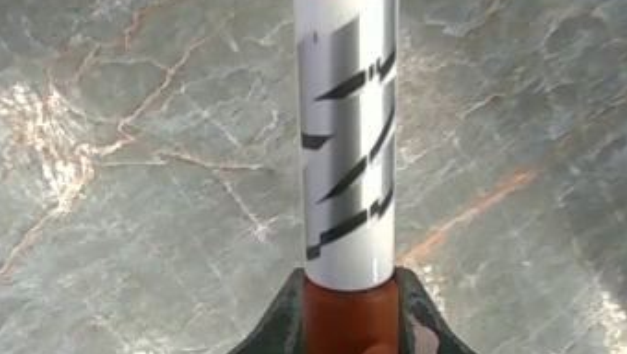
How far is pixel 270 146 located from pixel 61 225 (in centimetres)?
5.8

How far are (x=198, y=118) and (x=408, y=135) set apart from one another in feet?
0.203

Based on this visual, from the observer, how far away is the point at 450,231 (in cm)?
25.3

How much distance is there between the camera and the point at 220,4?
19.6 centimetres

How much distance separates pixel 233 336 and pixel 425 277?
0.211ft

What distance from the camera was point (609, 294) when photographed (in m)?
0.293

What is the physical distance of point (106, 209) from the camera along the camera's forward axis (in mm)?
211

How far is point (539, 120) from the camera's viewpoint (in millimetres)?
245

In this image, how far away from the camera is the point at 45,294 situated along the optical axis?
216mm

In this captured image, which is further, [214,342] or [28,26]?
[214,342]

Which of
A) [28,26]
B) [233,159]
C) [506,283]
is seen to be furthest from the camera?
[506,283]

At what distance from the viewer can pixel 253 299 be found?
239 millimetres

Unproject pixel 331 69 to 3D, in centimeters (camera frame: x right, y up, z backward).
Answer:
(0.2, 1.2, -9.2)

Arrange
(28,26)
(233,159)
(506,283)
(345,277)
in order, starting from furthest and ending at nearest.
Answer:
1. (506,283)
2. (233,159)
3. (28,26)
4. (345,277)

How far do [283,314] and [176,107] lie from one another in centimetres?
10.0

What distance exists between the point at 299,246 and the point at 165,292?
1.60 inches

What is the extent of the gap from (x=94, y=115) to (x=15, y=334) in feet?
0.218

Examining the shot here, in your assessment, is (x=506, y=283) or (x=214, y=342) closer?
(x=214, y=342)

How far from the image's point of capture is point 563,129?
0.250 metres

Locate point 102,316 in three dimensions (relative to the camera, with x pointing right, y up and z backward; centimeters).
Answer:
(-5.8, -3.9, -22.5)

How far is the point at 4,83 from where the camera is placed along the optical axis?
0.188m

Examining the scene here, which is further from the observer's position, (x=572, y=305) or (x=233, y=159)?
(x=572, y=305)

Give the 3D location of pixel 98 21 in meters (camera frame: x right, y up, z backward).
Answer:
(-0.050, 0.036, -0.189)
